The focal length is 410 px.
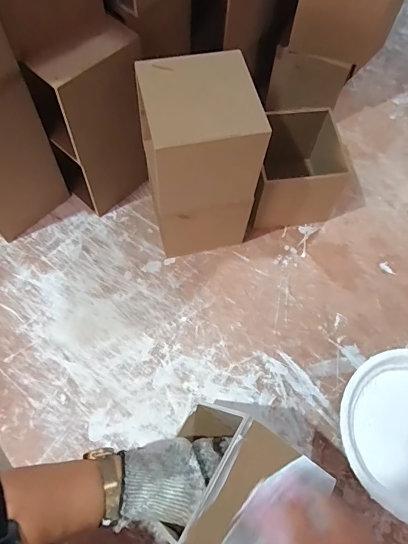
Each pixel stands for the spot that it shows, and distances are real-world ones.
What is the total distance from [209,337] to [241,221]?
153 mm

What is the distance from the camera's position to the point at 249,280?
1.795ft

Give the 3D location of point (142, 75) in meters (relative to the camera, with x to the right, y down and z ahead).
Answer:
(-0.060, -0.190, 0.392)

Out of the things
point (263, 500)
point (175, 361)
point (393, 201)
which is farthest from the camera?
point (393, 201)

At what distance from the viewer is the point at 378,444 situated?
440 mm

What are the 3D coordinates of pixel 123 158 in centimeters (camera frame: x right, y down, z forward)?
(-10.4, -14.7, 52.9)

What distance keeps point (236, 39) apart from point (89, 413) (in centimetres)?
50.9

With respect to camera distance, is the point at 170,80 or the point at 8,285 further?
the point at 8,285

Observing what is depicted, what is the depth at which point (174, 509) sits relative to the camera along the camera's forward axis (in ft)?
1.10

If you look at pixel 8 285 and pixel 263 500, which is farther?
pixel 8 285

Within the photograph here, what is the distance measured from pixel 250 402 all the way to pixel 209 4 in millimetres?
531

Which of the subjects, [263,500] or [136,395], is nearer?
[263,500]

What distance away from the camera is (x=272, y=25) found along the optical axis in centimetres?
59.3

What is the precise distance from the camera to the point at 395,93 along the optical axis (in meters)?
0.71

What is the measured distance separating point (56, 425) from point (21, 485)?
0.548ft

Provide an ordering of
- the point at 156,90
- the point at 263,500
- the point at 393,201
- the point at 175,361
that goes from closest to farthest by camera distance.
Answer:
the point at 263,500
the point at 156,90
the point at 175,361
the point at 393,201

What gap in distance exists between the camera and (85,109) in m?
0.43

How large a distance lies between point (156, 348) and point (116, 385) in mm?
63

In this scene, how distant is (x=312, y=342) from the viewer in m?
0.52

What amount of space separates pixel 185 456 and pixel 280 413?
0.16 metres

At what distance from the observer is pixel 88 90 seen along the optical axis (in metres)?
0.42

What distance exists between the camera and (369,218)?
59.8 centimetres

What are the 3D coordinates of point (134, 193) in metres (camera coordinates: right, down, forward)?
(-0.103, -0.116, 0.602)
